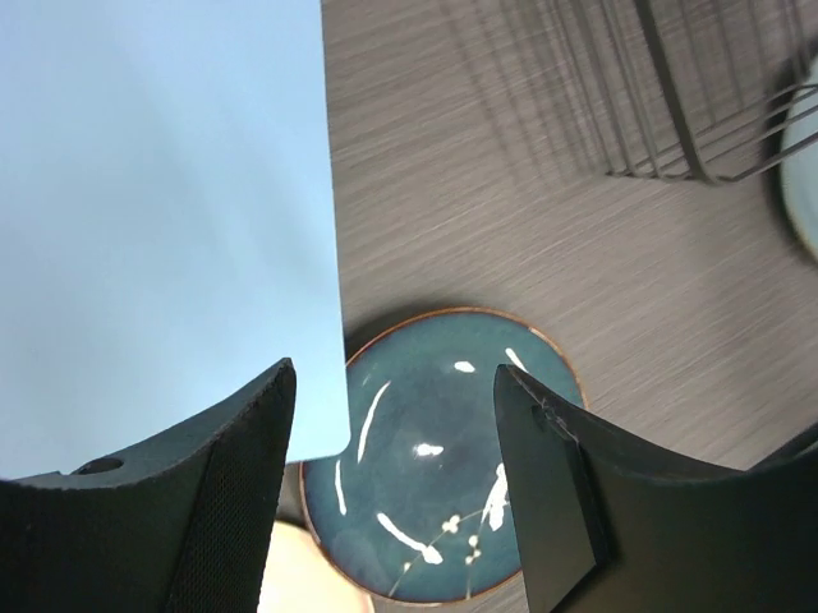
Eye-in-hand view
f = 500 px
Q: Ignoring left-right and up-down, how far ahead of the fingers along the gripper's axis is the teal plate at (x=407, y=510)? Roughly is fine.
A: 0.04m.
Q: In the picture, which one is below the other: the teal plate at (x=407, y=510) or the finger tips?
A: The teal plate at (x=407, y=510).
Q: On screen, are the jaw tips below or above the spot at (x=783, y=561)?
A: Above.
